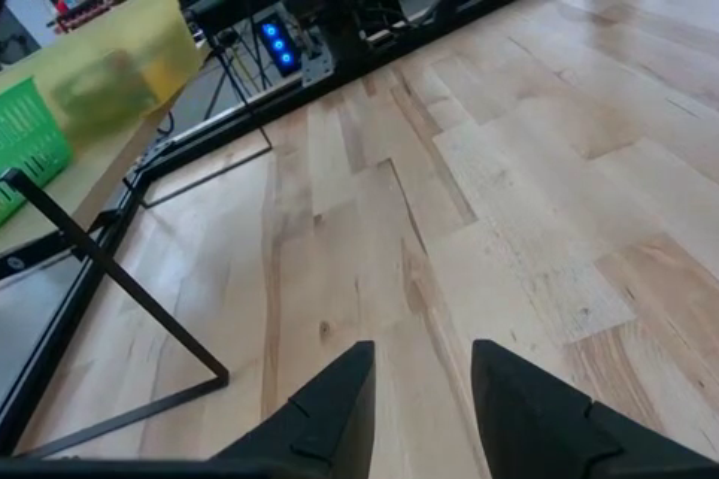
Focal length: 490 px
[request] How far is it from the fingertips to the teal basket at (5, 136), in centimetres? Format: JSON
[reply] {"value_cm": 29.0}
